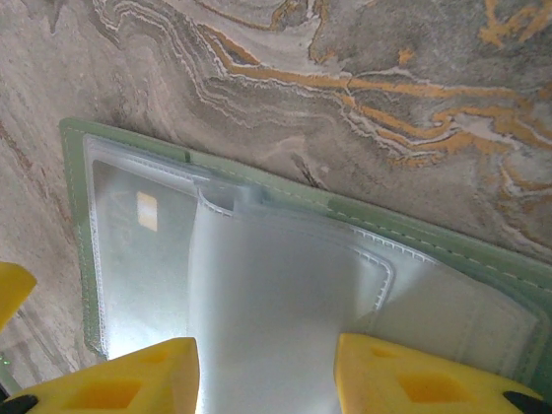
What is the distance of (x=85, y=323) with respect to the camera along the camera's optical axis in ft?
0.59

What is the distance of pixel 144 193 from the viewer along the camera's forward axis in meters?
0.12

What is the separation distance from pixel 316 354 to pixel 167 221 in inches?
2.37

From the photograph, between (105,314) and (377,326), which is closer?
(377,326)

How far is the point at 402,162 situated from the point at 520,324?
3.7 cm

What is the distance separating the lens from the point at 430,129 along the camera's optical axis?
7.4 centimetres

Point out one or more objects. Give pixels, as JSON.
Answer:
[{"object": "clear inner sleeve", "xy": [264, 307]}]

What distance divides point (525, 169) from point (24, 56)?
0.18 m

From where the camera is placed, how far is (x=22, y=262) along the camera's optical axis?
21.3 cm

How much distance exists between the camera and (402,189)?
8.0 cm

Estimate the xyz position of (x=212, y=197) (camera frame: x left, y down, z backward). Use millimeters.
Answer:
(17, -2, -102)

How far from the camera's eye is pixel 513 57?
0.06m

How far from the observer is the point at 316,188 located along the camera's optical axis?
92mm

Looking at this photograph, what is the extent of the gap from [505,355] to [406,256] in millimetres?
26

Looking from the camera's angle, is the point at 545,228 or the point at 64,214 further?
the point at 64,214

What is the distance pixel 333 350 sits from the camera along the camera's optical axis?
0.10 m

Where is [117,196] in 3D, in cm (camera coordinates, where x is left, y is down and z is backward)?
(5.6, -0.4, -13.4)

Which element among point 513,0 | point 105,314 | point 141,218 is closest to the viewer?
point 513,0
